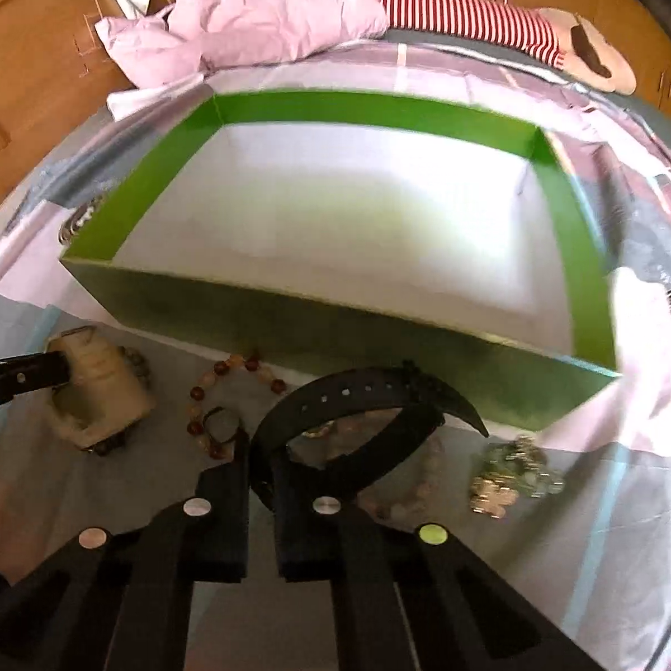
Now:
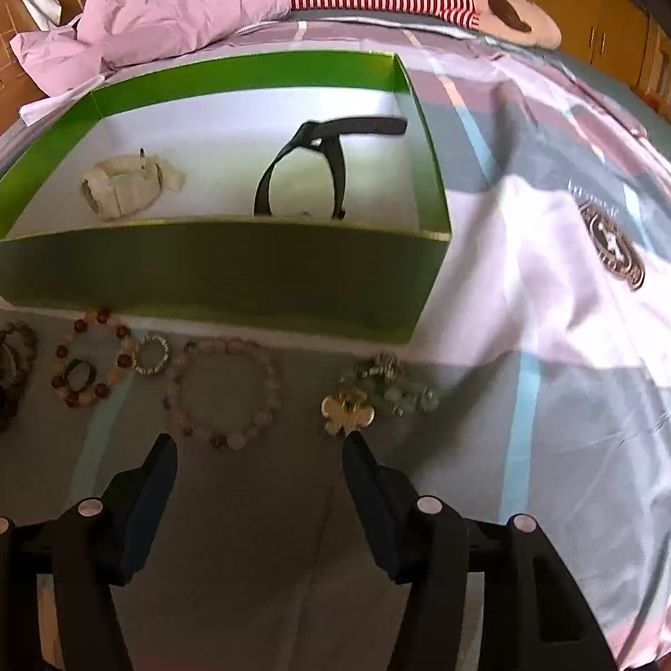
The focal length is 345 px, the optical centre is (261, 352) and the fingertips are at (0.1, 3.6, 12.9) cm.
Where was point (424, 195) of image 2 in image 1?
[589, 318]
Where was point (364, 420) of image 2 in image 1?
[510, 500]
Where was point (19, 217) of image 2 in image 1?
[135, 227]
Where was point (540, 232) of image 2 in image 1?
[641, 326]
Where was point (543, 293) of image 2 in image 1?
[637, 387]
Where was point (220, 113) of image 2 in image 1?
[348, 147]
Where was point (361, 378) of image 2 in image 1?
[506, 461]
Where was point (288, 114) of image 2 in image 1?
[419, 161]
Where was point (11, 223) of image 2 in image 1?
[126, 234]
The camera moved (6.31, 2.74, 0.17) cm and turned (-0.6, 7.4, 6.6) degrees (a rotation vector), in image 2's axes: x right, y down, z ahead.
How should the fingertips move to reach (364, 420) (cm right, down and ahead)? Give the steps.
In image 1: (510, 500)
Lens distortion: too large to triangulate
Estimated depth ~ 13.0 cm
Right of the camera ~ 4.1 cm
Down from the camera ~ 2.7 cm
Offset = (right, down, depth) - fingertips = (4.1, 2.7, 13.0) - (0.1, 3.6, 12.9) = (4.0, -0.9, 0.1) cm
Between the fingers? maybe
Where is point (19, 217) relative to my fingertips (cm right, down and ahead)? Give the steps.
In image 1: (135, 227)
Lens distortion: too large to triangulate
Estimated depth ~ 20.1 cm
Right of the camera ~ -18.5 cm
Down from the camera ~ -10.3 cm
Offset = (right, down, depth) - fingertips = (-18.5, -10.3, 20.1) - (0.1, 3.6, 12.9) = (-18.6, -13.9, 7.2) cm
Between the fingers? no
